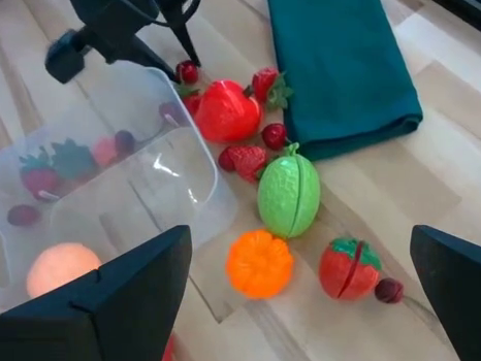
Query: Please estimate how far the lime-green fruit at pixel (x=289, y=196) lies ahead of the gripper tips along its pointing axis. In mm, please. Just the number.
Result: 141
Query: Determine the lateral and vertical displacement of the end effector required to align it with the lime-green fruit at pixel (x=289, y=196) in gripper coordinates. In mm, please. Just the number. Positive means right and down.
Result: (-4, 44)
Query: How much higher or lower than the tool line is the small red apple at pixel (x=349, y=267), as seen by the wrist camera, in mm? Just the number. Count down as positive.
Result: 82
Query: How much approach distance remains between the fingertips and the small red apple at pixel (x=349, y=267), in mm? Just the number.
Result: 103
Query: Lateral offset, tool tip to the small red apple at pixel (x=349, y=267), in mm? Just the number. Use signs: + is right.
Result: 38
